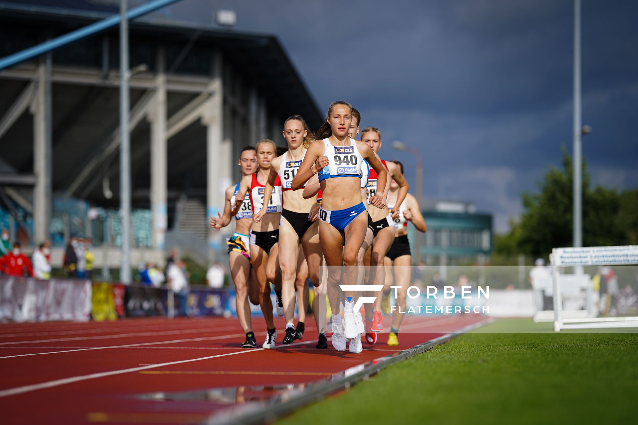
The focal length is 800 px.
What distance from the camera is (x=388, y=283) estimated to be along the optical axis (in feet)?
36.8

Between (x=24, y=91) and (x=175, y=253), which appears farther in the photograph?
(x=24, y=91)

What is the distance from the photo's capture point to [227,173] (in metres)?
49.0

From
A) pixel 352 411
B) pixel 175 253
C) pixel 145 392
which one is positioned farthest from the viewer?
pixel 175 253

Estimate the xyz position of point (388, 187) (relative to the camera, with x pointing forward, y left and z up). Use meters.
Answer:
(9.39, -0.82, 0.30)

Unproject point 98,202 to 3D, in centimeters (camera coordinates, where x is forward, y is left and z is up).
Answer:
(5897, 1632, 75)

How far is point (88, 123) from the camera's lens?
161 ft

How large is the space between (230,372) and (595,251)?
8.00m

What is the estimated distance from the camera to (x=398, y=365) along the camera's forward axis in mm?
7207

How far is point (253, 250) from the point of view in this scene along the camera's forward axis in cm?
1015

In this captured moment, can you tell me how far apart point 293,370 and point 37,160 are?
128 ft

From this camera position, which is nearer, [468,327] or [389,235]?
[389,235]

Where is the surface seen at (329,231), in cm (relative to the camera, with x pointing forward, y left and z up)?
(864, -11, -21)

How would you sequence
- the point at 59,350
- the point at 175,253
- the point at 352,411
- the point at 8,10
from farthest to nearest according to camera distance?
1. the point at 8,10
2. the point at 175,253
3. the point at 59,350
4. the point at 352,411

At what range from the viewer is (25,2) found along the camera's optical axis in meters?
41.7

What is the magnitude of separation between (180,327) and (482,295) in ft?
25.6

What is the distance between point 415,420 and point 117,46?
144 ft

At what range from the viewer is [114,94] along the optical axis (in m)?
46.6

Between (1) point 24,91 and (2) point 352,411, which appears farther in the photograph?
(1) point 24,91

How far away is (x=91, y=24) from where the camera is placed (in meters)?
42.5

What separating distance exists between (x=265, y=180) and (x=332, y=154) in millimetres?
2070

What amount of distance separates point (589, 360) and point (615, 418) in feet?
10.1

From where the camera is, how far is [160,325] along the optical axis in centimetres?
2012
